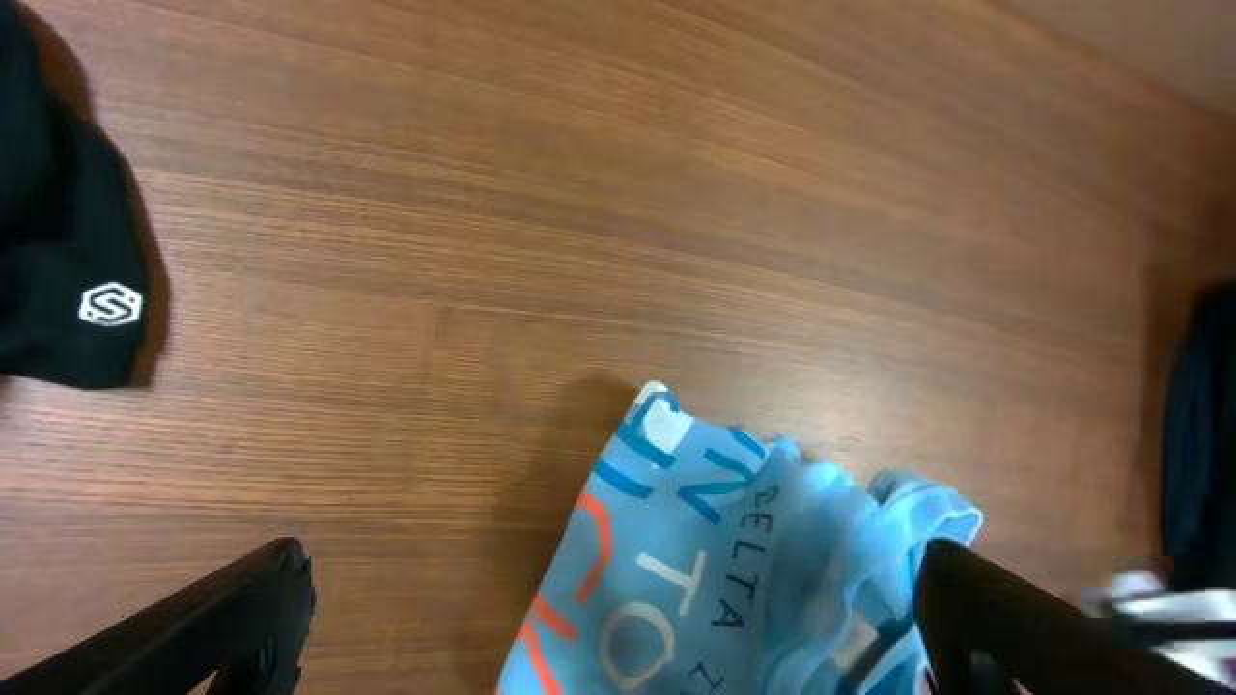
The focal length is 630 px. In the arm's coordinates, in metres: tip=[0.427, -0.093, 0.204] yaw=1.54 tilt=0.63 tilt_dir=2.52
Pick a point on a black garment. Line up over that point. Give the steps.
Black garment: at (74, 280)
Where the gripper would land: (444, 440)
Error right in the picture ~ -0.139 m
Error up in the picture ~ 0.064 m
Picture right, in the arm's axes = (cos(yaw), sin(yaw)) = (cos(1.54), sin(1.54)) = (0.031, 1.000)
Picture up, in the arm's axes = (-sin(yaw), cos(yaw)) = (-1.000, 0.031)
Move = error right * picture right + error up * picture up = -0.139 * (0.031, 1.000) + 0.064 * (-1.000, 0.031) = (-0.068, -0.137) m
New position = tip + move = (0.427, -0.093) + (-0.068, -0.137) = (0.359, -0.230) m
Length of the move = sqrt((-0.068)**2 + (-0.137)**2) = 0.153 m
Lined up before the move (within 0.02 m)? 0.153 >= 0.02, so no
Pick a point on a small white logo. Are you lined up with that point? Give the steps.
Small white logo: at (109, 307)
Where the gripper would land: (444, 440)
Error right in the picture ~ -0.128 m
Error up in the picture ~ 0.054 m
Picture right, in the arm's axes = (cos(yaw), sin(yaw)) = (cos(1.54), sin(1.54)) = (0.031, 1.000)
Picture up, in the arm's axes = (-sin(yaw), cos(yaw)) = (-1.000, 0.031)
Move = error right * picture right + error up * picture up = -0.128 * (0.031, 1.000) + 0.054 * (-1.000, 0.031) = (-0.058, -0.126) m
New position = tip + move = (0.427, -0.093) + (-0.058, -0.126) = (0.369, -0.219) m
Length of the move = sqrt((-0.058)**2 + (-0.126)**2) = 0.139 m
Lined up (within 0.02 m)? 0.139 >= 0.02, so no
